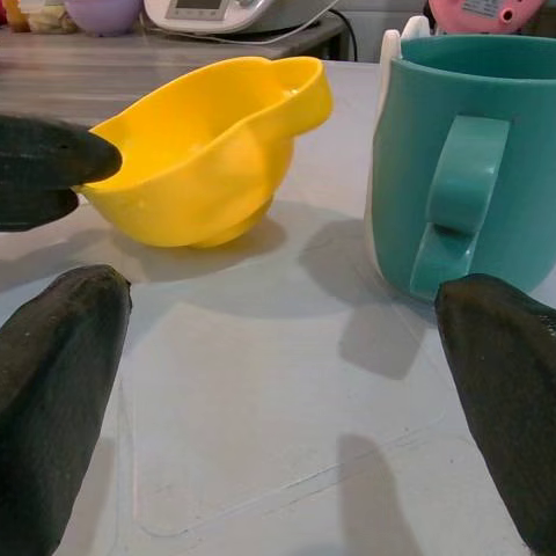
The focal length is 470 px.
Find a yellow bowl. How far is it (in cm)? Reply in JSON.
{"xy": [200, 132], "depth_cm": 25.6}
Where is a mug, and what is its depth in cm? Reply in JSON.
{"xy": [497, 126], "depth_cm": 12.9}
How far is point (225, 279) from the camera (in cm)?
21.7
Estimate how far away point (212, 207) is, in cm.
19.1
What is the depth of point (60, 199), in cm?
21.1
